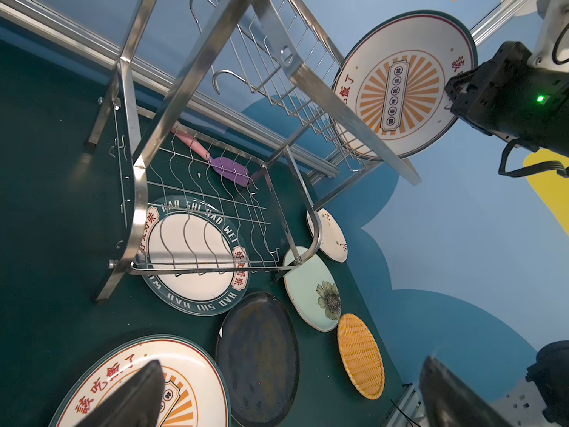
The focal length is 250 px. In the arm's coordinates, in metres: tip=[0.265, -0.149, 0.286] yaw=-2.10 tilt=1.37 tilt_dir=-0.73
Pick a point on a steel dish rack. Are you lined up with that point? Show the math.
Steel dish rack: pixel (260, 16)
Going straight down, the gripper lands: below the image
Error right in the image ~ -0.070 m
Error up in the image ~ 0.164 m
Image right, in the arm's axes = (cos(yaw), sin(yaw)) = (cos(-2.10), sin(-2.10)) = (-0.505, -0.863)
Image up, in the arm's axes = (-sin(yaw), cos(yaw)) = (0.863, -0.505)
Move = error right * image right + error up * image up = -0.070 * (-0.505, -0.863) + 0.164 * (0.863, -0.505) = (0.177, -0.022) m
Goal = tip + move = (0.265, -0.149) + (0.177, -0.022) = (0.442, -0.171) m
Distance to move = sqrt(0.177**2 + (-0.022)**2) = 0.178 m
Lined up (within 0.02 m)? 0.178 >= 0.02, so no
